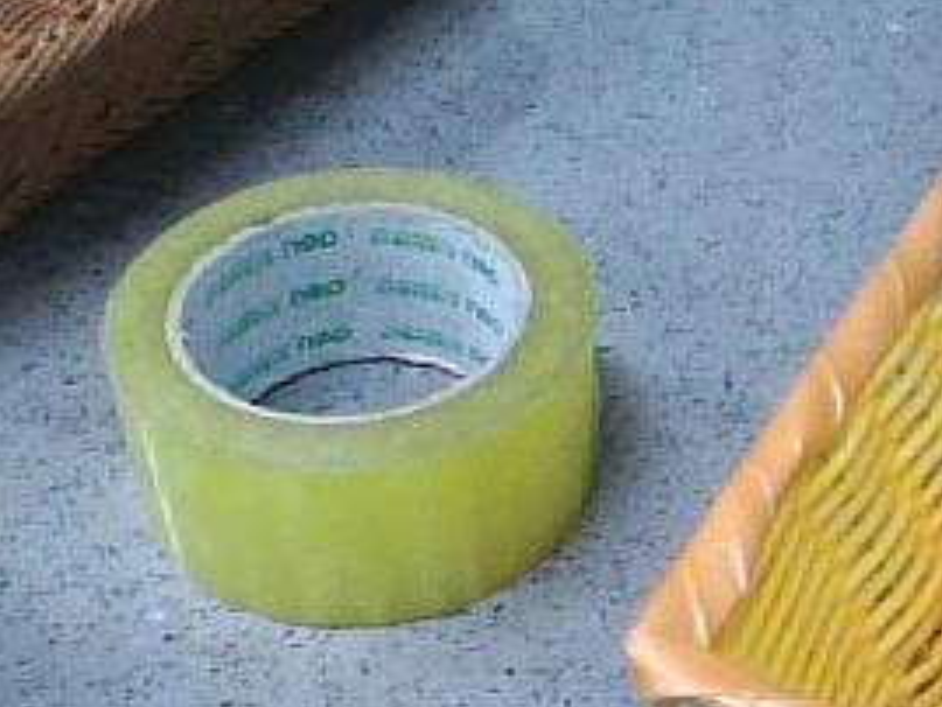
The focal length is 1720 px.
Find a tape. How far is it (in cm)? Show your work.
Position in the image: (407, 505)
Edges: (119, 406), (595, 388)
Apparent span = sqrt((595 - 119)^2 + (406 - 388)^2) = 476 px
Actual span: about 10.3 cm
Depth = focal length * actual span / apparent span = 1720 * 10.3 / 476 = 37.2 cm
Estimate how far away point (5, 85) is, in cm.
43.2
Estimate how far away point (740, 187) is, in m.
0.502
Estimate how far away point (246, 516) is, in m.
0.362
